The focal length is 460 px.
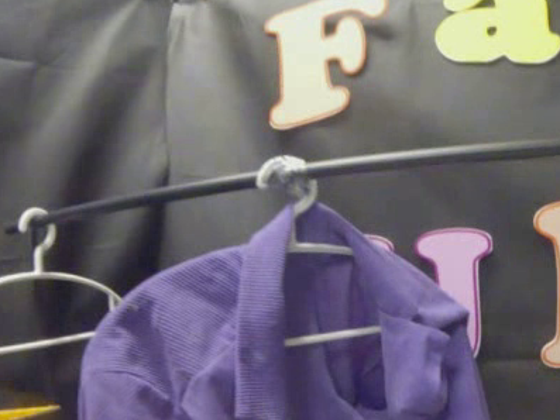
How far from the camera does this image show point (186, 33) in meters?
0.961

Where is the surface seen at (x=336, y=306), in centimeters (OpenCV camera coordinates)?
(5.4, 10.9, 43.8)

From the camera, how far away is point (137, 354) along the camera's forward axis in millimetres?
335

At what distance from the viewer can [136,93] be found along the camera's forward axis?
888 mm

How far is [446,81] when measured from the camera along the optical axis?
0.751 metres

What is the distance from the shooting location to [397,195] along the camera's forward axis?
0.749 meters

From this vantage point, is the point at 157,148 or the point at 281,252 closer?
the point at 281,252

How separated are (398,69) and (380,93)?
0.066 m

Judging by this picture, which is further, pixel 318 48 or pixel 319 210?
pixel 318 48

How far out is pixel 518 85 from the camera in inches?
27.23

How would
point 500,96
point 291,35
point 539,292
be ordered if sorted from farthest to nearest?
point 291,35 > point 500,96 > point 539,292

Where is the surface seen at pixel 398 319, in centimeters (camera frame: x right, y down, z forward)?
(11.0, 11.7, 40.3)

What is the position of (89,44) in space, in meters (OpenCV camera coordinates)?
(-0.427, -0.393, 0.829)

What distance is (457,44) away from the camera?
757 millimetres

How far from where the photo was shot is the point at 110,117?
847 millimetres

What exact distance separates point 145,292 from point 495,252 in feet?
1.784

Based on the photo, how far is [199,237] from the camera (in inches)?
33.19

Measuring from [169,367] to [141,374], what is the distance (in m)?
0.025

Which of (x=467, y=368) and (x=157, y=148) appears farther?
(x=157, y=148)

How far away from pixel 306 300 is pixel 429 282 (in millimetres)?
123

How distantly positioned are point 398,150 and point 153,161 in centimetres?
46.7

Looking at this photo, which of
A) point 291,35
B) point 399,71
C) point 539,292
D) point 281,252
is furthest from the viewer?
point 291,35

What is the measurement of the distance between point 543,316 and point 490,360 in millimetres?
123
